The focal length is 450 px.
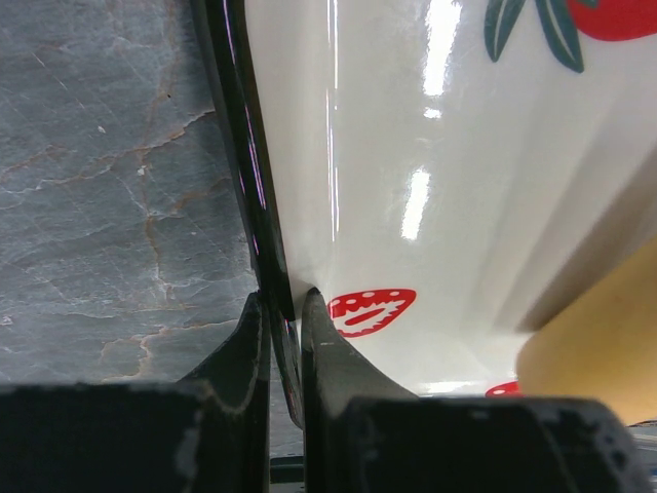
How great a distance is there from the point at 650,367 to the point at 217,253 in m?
0.134

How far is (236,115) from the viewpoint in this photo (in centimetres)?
10.1

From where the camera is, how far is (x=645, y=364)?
13.6 centimetres

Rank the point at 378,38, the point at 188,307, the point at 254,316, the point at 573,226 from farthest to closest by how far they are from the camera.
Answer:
the point at 188,307 → the point at 573,226 → the point at 254,316 → the point at 378,38

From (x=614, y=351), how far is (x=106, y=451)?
15.3cm

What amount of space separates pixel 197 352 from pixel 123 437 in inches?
6.63

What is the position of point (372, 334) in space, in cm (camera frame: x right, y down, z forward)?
(1.7, 3.6, 18.2)

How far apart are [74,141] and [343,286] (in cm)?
9.3

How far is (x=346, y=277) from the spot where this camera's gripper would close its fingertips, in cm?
2.1

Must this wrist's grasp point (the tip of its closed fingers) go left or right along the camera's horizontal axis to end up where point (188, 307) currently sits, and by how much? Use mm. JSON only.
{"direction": "left", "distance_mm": 39}

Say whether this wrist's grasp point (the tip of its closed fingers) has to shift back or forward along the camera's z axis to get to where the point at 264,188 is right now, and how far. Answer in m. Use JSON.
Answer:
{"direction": "back", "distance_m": 0.031}

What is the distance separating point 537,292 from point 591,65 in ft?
0.300

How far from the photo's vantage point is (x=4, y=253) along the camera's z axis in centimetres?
13.4

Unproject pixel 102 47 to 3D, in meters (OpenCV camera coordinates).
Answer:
(-0.047, -0.042, 0.089)

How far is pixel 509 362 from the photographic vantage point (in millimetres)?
213

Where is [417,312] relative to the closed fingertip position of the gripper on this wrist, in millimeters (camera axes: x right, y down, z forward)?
(47, 6, 25)

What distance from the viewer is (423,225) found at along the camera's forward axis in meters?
0.136

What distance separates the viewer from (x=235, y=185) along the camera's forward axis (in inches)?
4.64

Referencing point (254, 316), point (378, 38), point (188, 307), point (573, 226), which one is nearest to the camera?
point (378, 38)

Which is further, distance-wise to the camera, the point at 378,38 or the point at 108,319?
the point at 108,319

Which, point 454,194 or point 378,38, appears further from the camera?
point 454,194

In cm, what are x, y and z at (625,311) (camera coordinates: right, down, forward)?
(8.7, 1.9, 13.7)

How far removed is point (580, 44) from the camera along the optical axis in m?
0.096

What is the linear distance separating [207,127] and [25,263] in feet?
0.278

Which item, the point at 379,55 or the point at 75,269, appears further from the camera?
the point at 75,269

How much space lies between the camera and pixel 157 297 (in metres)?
0.157

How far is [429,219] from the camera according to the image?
13.4 centimetres
